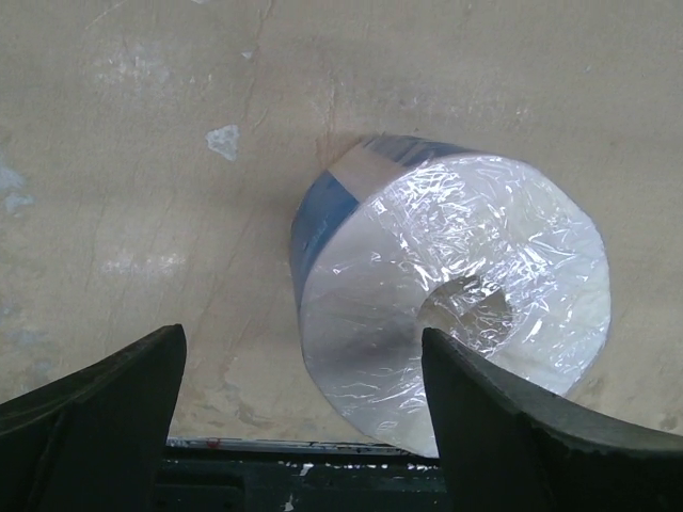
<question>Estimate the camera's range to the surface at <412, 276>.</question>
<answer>14.9 centimetres</answer>
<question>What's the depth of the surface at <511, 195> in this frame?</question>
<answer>14.6 centimetres</answer>
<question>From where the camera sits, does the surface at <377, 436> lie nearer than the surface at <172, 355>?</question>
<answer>no</answer>
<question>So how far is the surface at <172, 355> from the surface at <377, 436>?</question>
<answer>8.0 centimetres</answer>
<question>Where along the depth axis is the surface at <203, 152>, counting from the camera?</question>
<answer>22.6 centimetres</answer>
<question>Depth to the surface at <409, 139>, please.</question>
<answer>22.3 centimetres</answer>
